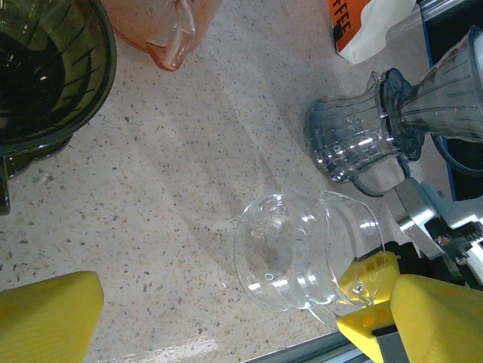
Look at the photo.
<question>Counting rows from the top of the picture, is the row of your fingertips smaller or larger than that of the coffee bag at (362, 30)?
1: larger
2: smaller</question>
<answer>1</answer>
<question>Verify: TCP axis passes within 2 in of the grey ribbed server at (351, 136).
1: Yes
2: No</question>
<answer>2</answer>
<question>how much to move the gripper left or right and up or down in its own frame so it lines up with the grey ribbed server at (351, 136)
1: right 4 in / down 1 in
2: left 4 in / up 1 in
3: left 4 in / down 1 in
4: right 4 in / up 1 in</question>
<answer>1</answer>
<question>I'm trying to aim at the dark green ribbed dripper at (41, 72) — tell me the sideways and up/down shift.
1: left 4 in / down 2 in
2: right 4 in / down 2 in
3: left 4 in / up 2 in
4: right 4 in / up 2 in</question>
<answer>3</answer>
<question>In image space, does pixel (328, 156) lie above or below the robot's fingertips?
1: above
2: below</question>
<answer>1</answer>
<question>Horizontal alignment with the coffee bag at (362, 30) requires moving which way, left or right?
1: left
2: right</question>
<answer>2</answer>
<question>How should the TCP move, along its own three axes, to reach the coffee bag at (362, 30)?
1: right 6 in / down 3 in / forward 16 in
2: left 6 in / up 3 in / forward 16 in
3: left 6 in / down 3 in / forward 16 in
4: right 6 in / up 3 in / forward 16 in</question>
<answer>4</answer>
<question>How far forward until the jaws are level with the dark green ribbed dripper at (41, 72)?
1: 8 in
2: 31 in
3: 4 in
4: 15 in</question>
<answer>3</answer>
